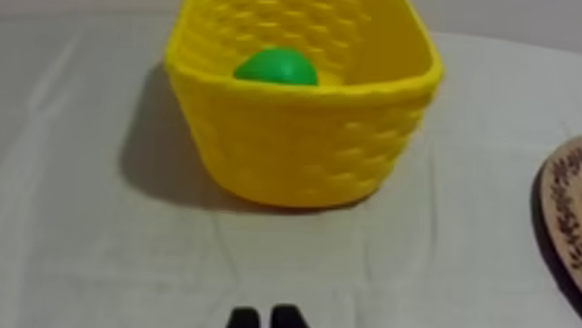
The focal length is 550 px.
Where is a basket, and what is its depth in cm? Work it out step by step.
Location: (300, 139)
Edges: (169, 75), (432, 97)
Size in pixels = √((432 − 169)² + (97 − 75)²) = 264 px
Physical size ≈ 17.1 cm
Depth = focal length × physical size ÷ size in pixels = 550 × 17.1 ÷ 264 = 35.6 cm
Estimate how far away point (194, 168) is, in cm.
44.0
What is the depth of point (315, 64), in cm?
54.0
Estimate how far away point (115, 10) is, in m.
0.658
